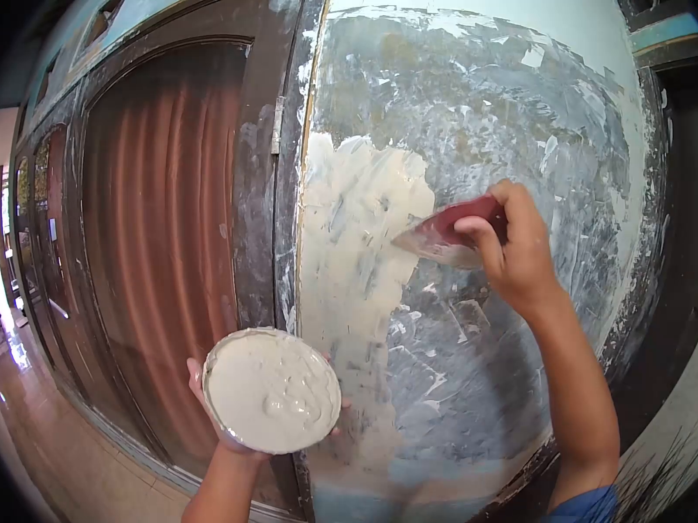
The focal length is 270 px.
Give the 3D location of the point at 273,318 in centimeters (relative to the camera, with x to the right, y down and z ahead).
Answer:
(-12.2, 9.1, 41.3)

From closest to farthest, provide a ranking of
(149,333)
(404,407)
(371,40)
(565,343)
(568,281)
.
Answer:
1. (565,343)
2. (371,40)
3. (568,281)
4. (404,407)
5. (149,333)

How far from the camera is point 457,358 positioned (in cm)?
37.6

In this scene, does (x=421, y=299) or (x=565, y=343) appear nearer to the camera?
(x=565, y=343)

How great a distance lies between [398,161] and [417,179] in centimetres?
3.3

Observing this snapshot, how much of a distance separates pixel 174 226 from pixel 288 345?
1.738ft

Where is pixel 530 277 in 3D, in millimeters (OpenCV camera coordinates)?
(153, 13, 190)

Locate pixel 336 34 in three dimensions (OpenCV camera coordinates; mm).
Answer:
(-23, -311, 268)

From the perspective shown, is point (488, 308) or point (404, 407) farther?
point (404, 407)

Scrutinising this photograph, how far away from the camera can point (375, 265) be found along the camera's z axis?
35.4 centimetres

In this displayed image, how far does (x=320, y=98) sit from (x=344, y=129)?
57 millimetres

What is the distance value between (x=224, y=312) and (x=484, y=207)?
0.80m

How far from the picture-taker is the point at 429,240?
0.26 meters

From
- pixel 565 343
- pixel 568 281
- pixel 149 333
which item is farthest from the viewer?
pixel 149 333

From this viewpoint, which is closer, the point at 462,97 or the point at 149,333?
the point at 462,97

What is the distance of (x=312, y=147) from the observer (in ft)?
1.06

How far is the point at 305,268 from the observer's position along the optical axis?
0.37 meters

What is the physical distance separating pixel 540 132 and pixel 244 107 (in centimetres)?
42.0

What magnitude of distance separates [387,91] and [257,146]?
0.627 feet

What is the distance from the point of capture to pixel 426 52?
261mm

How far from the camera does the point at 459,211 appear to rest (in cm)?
21.5

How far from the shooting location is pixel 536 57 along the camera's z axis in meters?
0.23

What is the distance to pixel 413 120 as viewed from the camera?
0.963ft
